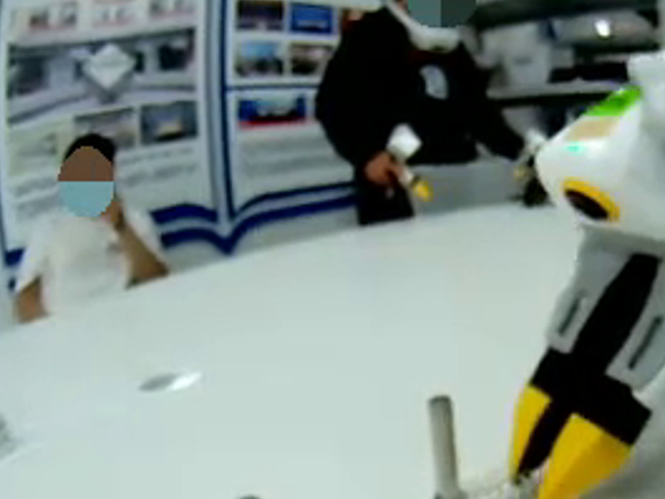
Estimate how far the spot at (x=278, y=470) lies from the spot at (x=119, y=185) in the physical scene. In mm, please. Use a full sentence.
The straight-line distance between the spot at (x=119, y=185) and the spot at (x=278, y=470) is 2025 mm.
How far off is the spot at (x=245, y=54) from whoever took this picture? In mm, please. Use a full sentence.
In this image, the depth of the spot at (x=245, y=54) is roughly 2348 mm.
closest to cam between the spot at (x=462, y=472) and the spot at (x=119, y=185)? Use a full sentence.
Measured from the camera, the closer of the spot at (x=462, y=472) and the spot at (x=119, y=185) is the spot at (x=462, y=472).
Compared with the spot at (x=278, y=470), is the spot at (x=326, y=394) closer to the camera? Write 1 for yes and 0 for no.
0
